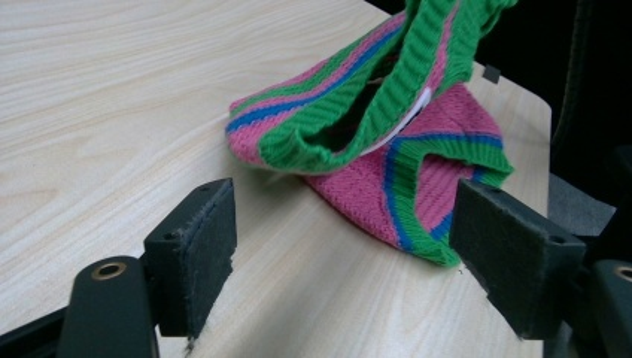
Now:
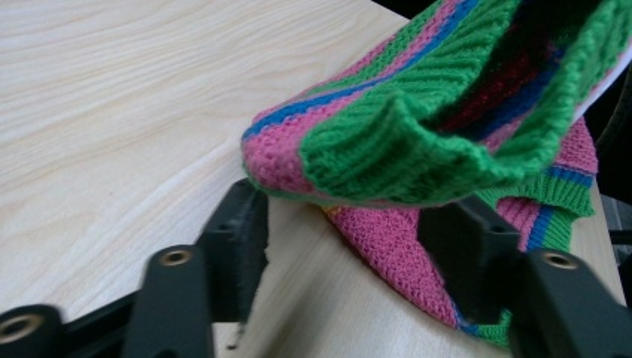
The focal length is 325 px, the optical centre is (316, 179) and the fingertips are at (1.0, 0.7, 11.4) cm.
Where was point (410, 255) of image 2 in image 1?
[362, 195]
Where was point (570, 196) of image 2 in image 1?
[490, 156]
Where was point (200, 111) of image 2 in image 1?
[215, 85]
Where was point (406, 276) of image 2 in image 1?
[359, 209]
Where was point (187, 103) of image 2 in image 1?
[204, 79]
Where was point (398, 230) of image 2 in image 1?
[352, 179]
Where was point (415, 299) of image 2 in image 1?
[366, 223]
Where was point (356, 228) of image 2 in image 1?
[319, 177]
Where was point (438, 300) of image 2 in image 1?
[384, 224]
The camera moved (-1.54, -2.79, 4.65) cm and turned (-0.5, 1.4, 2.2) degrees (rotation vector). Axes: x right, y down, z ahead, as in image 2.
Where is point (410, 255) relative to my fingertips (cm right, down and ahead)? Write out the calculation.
In image 1: (362, 195)
Lens distortion: small
Without the rotation = (362, 195) rotated by (0.5, -1.4, -2.2) degrees = (354, 190)
Disparity in y = 190 - 255 = -65 px
Pixels from centre = 190 - 179 = 11 px
Depth = (focal length * move down - pixels from centre * move ahead) / disparity = (325 * (-2.79) - 11 * 4.65) / (-65) = (-906.75 - 51.15) / (-65) = -957.9 / (-65) = 14.7 cm
Right of the camera = (x - centre x) * depth / focal length = (410 - 316) * 14.7 / 325 = 4.3 cm
Down from the camera = (y - centre y) * depth / focal length = (255 - 179) * 14.7 / 325 = 3.4 cm
From the fingertips = (right, down, depth) - fingertips = (4.3, 3.4, 14.7) - (1.0, 0.7, 11.4) = (3.3, 2.7, 3.3) cm
Between the fingers? no
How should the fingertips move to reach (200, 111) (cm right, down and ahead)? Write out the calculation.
In image 1: (215, 85)
Lens distortion: small
Without the rotation = (215, 85) rotated by (0.5, -1.4, -2.2) degrees = (202, 85)
Disparity in y = 85 - 111 = -26 px
Pixels from centre = 85 - 179 = -94 px
Depth = (focal length * move down - pixels from centre * move ahead) / disparity = (325 * (-2.79) - (-94) * 4.65) / (-26) = (-906.75 - (-437.1)) / (-26) = -469.65 / (-26) = 18.1 cm
Right of the camera = (x - centre x) * depth / focal length = (200 - 316) * 18.1 / 325 = -6.5 cm
Down from the camera = (y - centre y) * depth / focal length = (111 - 179) * 18.1 / 325 = -3.8 cm
From the fingertips = (right, down, depth) - fingertips = (-6.5, -3.8, 18.1) - (1.0, 0.7, 11.4) = (-7.5, -4.5, 6.7) cm
Between the fingers? no
